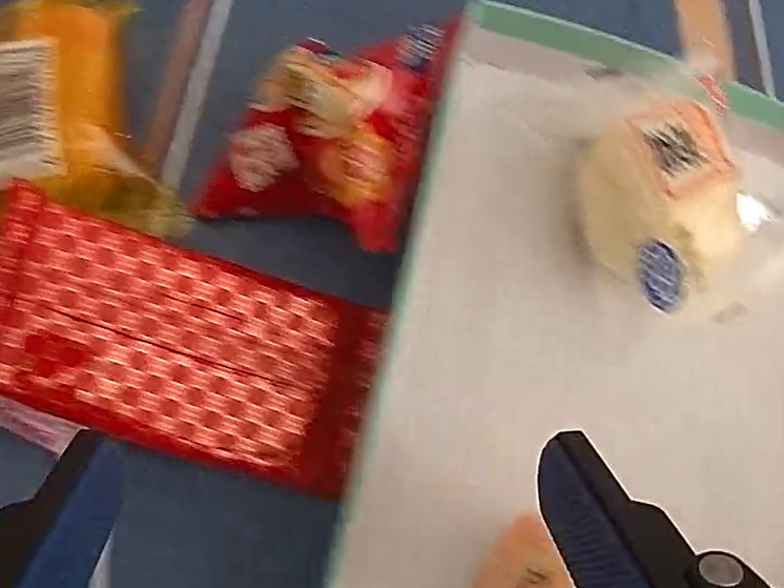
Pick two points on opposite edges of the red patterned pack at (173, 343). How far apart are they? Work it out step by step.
Real size ≈ 5.5 cm
Opposite edges: (143, 446), (200, 252)
Apparent size = sqrt((200 - 143)^2 + (446 - 252)^2) = 202 px
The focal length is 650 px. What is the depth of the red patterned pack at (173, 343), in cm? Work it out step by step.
Distance from the camera = focal length * real size / apparent size = 650 * 5.5 / 202 = 17.7 cm
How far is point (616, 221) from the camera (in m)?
0.173
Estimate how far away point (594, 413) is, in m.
0.187
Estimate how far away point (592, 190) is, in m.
0.178
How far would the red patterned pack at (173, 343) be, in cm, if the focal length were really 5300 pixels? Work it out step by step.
Distance from the camera = focal length * real size / apparent size = 5300 * 5.5 / 202 = 144.3 cm
